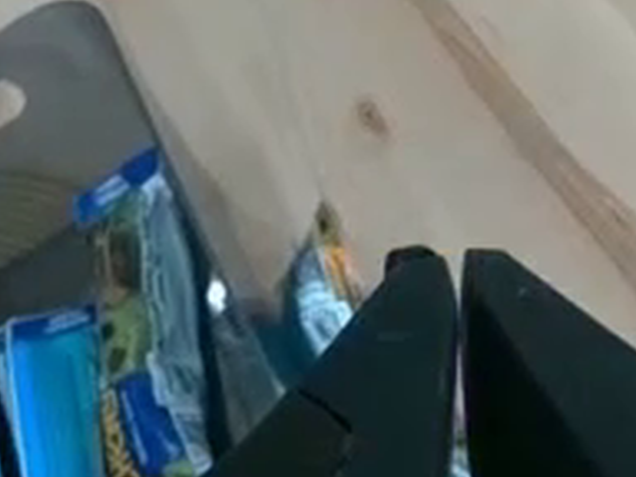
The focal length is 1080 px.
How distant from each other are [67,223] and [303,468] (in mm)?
345

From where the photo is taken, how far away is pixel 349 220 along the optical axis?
0.36 meters

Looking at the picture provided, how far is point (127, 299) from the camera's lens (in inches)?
13.43

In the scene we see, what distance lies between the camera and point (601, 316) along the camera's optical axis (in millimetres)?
309

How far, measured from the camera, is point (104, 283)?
0.35 meters

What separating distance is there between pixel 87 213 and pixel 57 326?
0.137 feet

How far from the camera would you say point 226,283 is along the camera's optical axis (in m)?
0.35

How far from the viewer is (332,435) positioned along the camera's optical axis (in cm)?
6.9

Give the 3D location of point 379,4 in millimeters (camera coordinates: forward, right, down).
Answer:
(410, 24, -91)

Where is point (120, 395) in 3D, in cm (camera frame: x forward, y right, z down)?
(32.3, -5.6, 4.5)

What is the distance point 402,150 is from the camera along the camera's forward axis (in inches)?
14.52

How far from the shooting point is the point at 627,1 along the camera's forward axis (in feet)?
1.19

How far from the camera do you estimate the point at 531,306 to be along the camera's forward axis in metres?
0.09

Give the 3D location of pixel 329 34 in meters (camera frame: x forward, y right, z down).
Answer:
(0.412, 0.005, -0.079)

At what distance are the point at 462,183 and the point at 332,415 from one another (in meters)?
0.29

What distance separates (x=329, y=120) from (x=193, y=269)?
0.08 meters

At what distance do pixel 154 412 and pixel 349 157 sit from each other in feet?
0.37

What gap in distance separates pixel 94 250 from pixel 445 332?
0.949 ft
